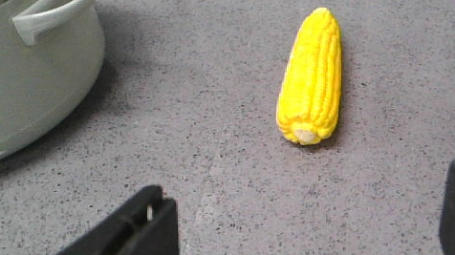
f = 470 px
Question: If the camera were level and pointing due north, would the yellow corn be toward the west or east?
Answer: east

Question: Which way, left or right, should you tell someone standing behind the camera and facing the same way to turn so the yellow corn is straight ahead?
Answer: right

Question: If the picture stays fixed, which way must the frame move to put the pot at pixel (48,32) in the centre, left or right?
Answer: left

